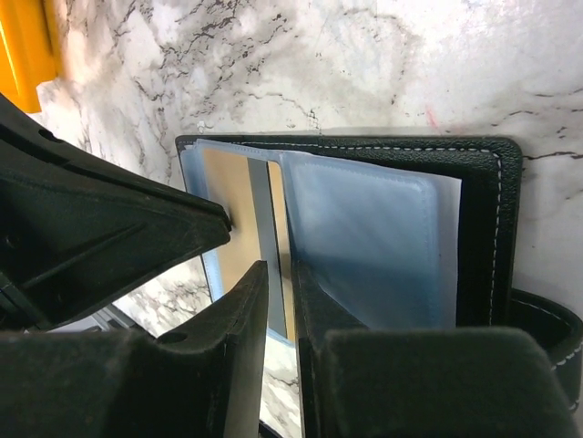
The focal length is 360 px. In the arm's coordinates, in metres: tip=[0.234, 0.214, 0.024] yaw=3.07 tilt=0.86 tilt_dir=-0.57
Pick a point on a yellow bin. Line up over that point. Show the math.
Yellow bin: pixel (29, 59)
Going straight down, the gripper lands at: (283, 265)
Gap right in the image ≈ -0.242 m
Gap up in the image ≈ 0.070 m
Image right, in the arm's axes = (cos(yaw), sin(yaw)) = (cos(3.07), sin(3.07)) = (-0.997, 0.072)
Image up, in the arm's axes = (-sin(yaw), cos(yaw)) = (-0.072, -0.997)
Move = gap right · image right + gap up · image up = -0.242 · (-0.997, 0.072) + 0.070 · (-0.072, -0.997) = (0.236, -0.087) m
New position = tip + move = (0.234, 0.214) + (0.236, -0.087) = (0.470, 0.127) m
Distance to move = √(0.236² + (-0.087)²) = 0.252 m
Lined up already (within 0.02 m)? 0.252 ≥ 0.02, so no
